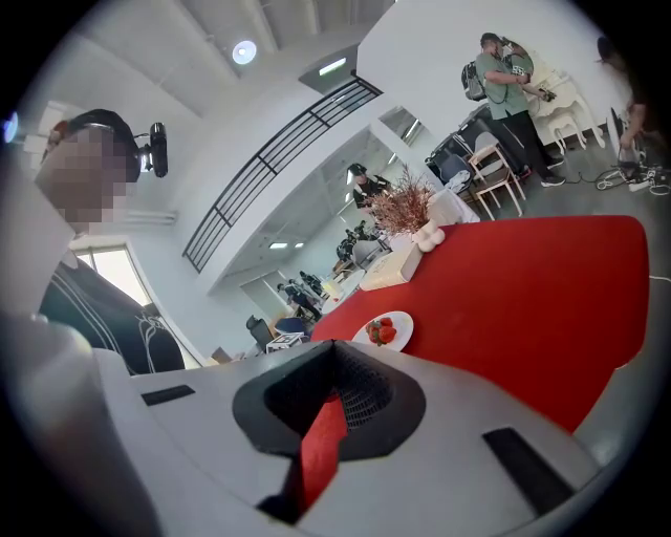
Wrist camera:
(1) The spot at (x=393, y=147) — depth?
Solution: Looks like 2.55 m.
(2) The plate seen at (x=398, y=339) — depth?
Solution: Looks like 0.26 m.
(3) The spot at (x=301, y=133) — depth?
Solution: Looks like 2.67 m.
(4) The spot at (x=201, y=188) — depth?
Solution: Looks like 2.71 m.
(5) The spot at (x=317, y=231) — depth?
Solution: Looks like 5.11 m.
(6) The spot at (x=309, y=230) — depth?
Solution: Looks like 5.07 m.
(7) In this picture, how far from the camera is the spot at (x=401, y=221)?
Solution: That's 0.44 m.
